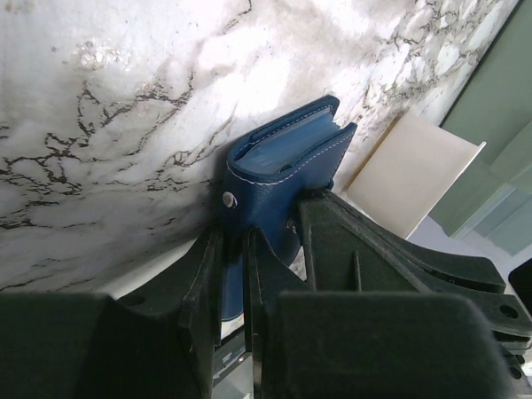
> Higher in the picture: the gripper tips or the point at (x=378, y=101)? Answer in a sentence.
The point at (x=378, y=101) is higher in the picture.
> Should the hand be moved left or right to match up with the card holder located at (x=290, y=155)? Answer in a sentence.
Horizontally, the card holder located at (x=290, y=155) is offset from the gripper to the right.
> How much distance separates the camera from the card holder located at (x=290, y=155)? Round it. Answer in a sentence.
The camera sees the card holder located at (x=290, y=155) at a depth of 13 cm.
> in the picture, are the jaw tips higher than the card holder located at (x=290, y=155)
No.
